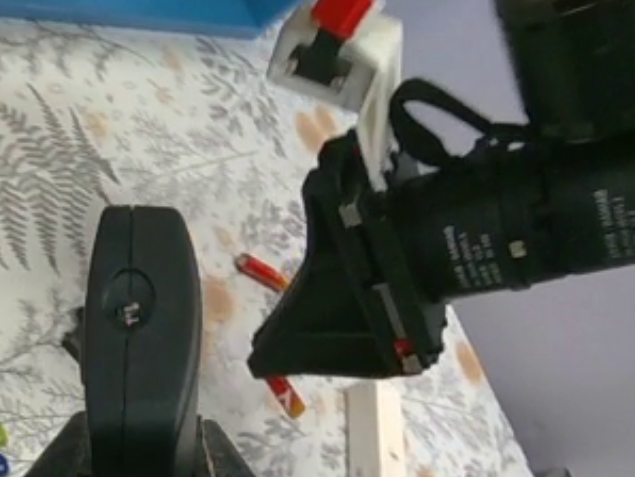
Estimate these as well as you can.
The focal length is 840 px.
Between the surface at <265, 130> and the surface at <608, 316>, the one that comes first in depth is the surface at <265, 130>.
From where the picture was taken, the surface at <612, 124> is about 31.8 centimeters away.
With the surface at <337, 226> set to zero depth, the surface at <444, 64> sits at 45.0 centimeters.
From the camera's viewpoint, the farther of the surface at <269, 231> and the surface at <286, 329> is the surface at <269, 231>.
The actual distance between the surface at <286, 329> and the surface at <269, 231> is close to 16.7 centimeters.
